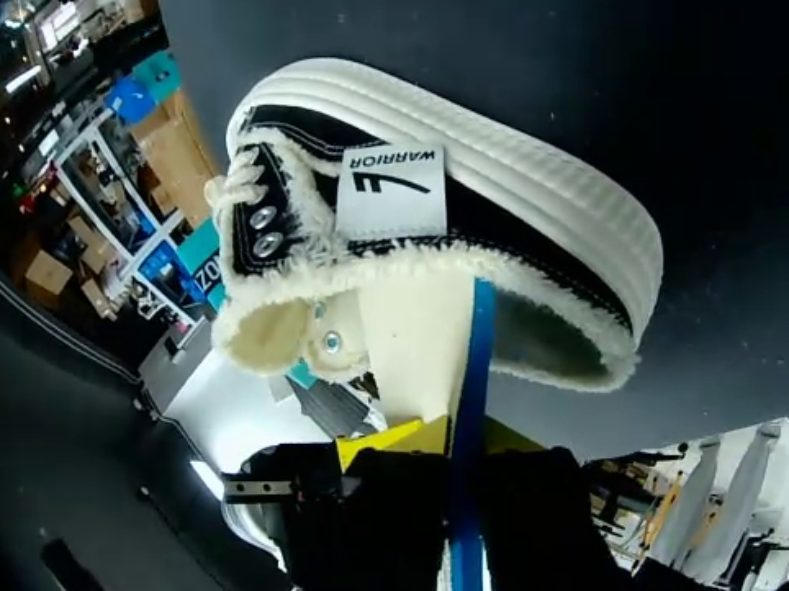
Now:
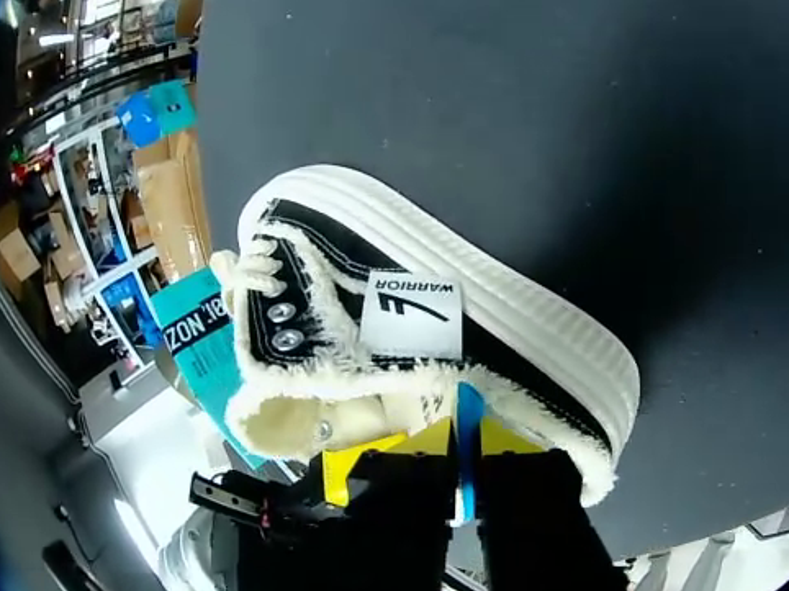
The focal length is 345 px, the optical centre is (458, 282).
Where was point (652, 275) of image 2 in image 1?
[664, 111]
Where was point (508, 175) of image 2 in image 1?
[480, 22]
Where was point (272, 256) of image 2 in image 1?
[254, 163]
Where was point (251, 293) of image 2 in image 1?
[236, 207]
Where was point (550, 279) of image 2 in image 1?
[550, 134]
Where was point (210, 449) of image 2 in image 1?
[273, 385]
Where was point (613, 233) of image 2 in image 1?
[609, 65]
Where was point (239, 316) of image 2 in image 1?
[225, 233]
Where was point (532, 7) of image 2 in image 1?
out of view
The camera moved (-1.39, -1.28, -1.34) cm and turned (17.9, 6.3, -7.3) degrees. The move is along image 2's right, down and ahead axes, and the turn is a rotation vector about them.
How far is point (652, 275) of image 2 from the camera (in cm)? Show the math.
Same point in image 1: (664, 111)
Lens distortion: too large to triangulate
Depth ≈ 10.9 cm
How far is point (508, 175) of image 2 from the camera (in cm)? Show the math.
Same point in image 1: (480, 22)
Lens distortion: too large to triangulate
Depth ≈ 12.6 cm
